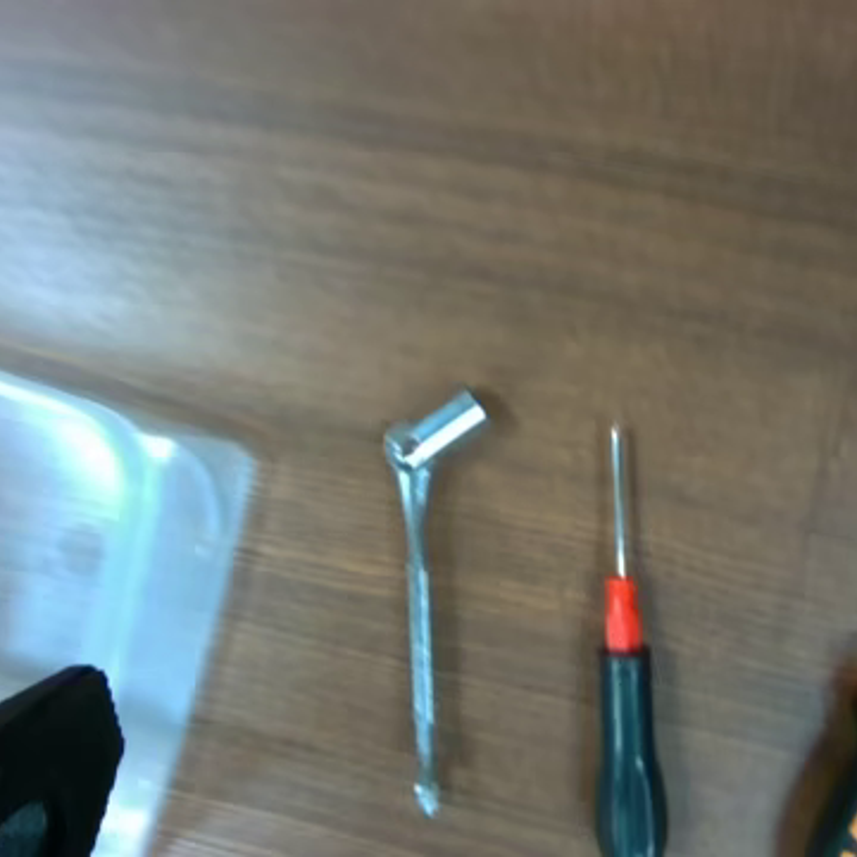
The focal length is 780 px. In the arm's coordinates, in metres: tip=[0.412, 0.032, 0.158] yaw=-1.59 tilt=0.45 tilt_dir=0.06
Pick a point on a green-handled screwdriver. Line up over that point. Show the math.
Green-handled screwdriver: pixel (629, 793)
Going straight down, the gripper lands at: (513, 540)
Gap right in the image ≈ 0.039 m
Gap up in the image ≈ -0.078 m
Image right, in the arm's axes = (cos(yaw), sin(yaw)) = (cos(-1.59), sin(-1.59)) = (-0.019, -1.000)
Image up, in the arm's axes = (-sin(yaw), cos(yaw)) = (1.000, -0.019)
Move = gap right * image right + gap up * image up = 0.039 * (-0.019, -1.000) + (-0.078) * (1.000, -0.019) = (-0.079, -0.038) m
Target = tip + move = (0.412, 0.032) + (-0.079, -0.038) = (0.333, -0.006) m
Distance to move = sqrt((-0.079)^2 + (-0.038)^2) = 0.088 m
Lined up before the move (within 0.02 m)? 0.088 >= 0.02, so no
